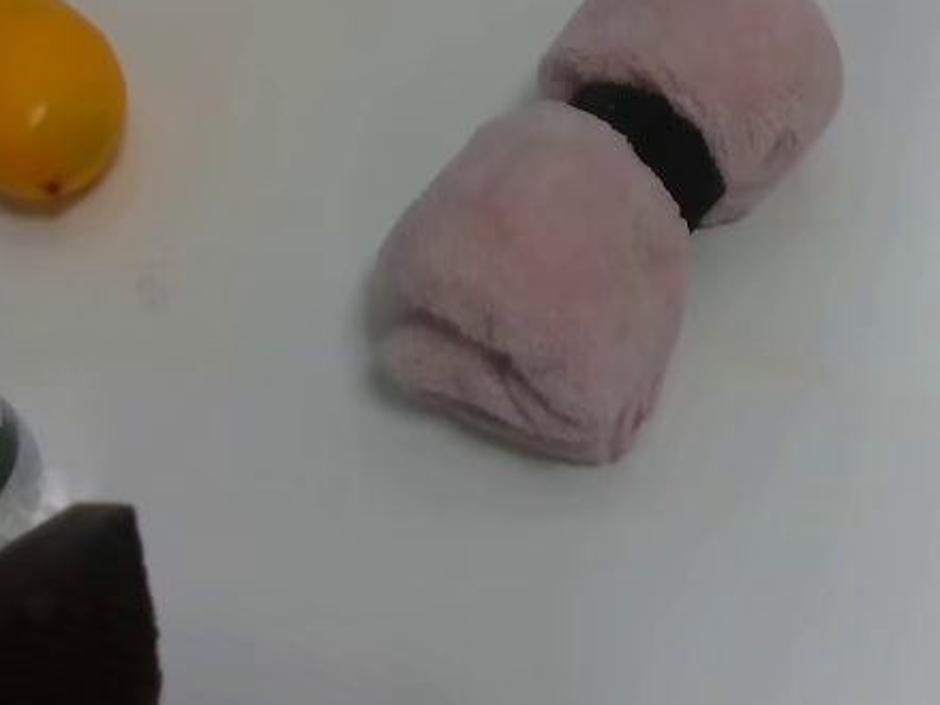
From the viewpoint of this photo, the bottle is 0.385 m away.
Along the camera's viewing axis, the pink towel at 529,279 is 0.355 m out.
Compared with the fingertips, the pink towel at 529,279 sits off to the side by 0.040 m left.
